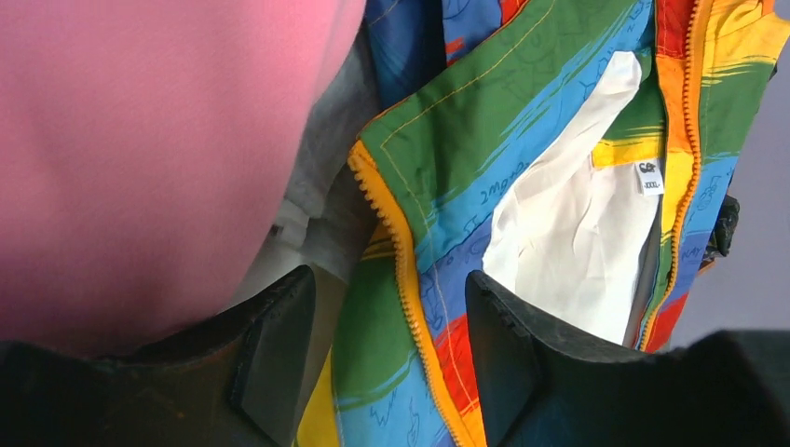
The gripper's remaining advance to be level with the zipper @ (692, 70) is 14.1 centimetres.
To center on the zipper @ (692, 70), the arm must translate right.
